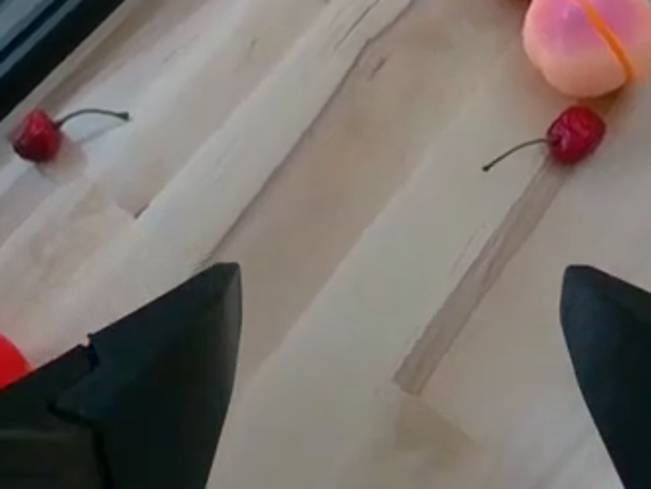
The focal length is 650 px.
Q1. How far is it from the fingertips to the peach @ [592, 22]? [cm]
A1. 19.0

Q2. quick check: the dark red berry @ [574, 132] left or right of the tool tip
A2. right

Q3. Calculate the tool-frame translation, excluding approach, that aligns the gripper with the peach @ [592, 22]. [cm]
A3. right 8.8, then up 2.7

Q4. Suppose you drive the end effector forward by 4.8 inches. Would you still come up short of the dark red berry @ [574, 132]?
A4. yes

